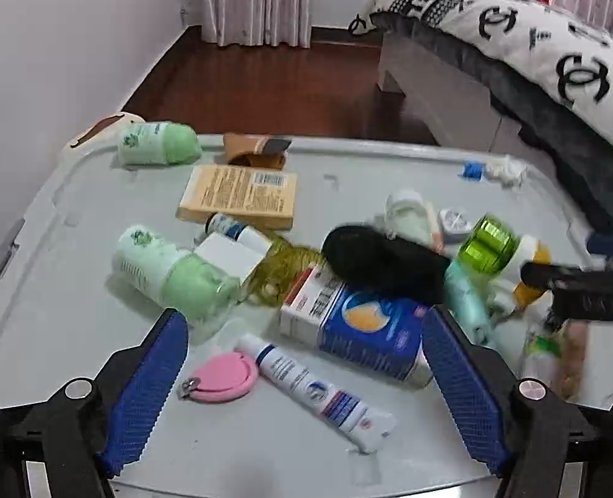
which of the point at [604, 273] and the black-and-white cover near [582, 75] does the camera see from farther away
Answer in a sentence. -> That would be the black-and-white cover near [582, 75].
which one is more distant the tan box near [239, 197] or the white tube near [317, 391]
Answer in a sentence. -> The more distant is the tan box.
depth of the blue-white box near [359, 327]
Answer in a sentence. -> It's roughly 24.9 centimetres from the lens.
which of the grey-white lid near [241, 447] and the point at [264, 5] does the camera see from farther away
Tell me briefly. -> Probably the point at [264, 5].
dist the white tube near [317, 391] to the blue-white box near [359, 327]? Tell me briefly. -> Roughly 5.1 centimetres in a straight line.
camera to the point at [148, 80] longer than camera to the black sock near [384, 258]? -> Yes.
